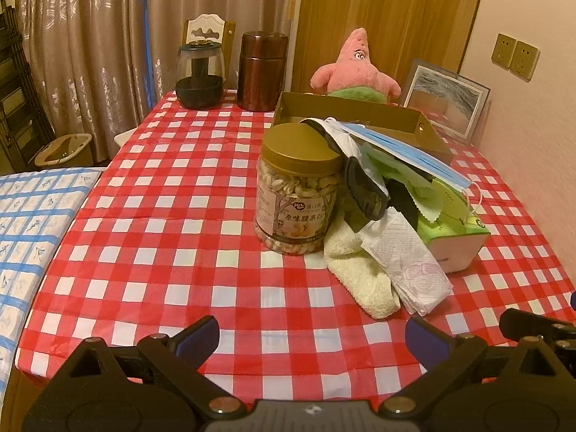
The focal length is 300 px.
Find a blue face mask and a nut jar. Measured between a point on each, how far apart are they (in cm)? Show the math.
Blue face mask: at (405, 152), depth ≈ 31.6 cm
Nut jar: at (299, 169), depth ≈ 29.4 cm
Gap in the image plane ≈ 12.2 cm
Depth gap = 31.6 − 29.4 = 2.2 cm
Distance = √(gap in the image plane² + depth gap²) = √(12.2² + 2.2²) = 12.4 cm
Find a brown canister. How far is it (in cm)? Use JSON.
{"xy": [263, 51], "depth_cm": 56.3}
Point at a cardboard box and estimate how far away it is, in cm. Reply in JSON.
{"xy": [401, 124], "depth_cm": 66.4}
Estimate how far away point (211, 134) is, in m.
0.566
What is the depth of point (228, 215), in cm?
41.1
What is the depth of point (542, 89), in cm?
43.6
